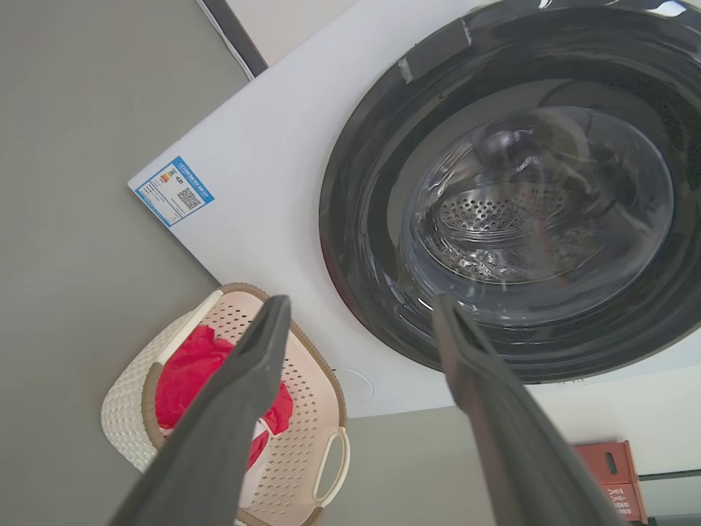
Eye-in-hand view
<question>Find the distance between the basket at column 309, row 410 and the red box at column 613, row 475. Use centimetres. Return JSON.</question>
<answer>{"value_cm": 128.0}</answer>
<question>Can you tell how far the basket at column 309, row 410 is from the camera (centimetres)? Return JSON.</question>
<answer>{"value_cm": 57.1}</answer>
<question>Please report the distance between the lens and the surface at column 227, row 195. Use centimetres. Return JSON.</question>
<answer>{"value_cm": 47.9}</answer>
